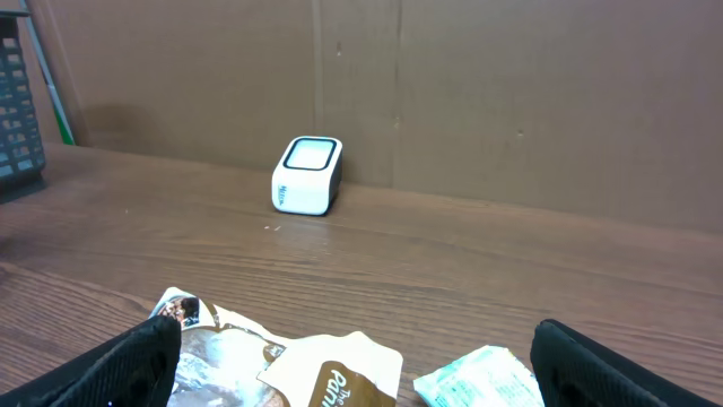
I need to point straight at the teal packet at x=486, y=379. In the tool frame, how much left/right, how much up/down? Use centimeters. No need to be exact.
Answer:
Shift 9cm to the right and 15cm down.
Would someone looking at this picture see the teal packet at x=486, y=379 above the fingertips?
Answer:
No.
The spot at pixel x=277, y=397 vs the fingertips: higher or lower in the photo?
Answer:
In the photo, the spot at pixel x=277, y=397 appears lower than the fingertips.
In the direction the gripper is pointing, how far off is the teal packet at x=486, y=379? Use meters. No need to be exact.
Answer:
0.11m or so.
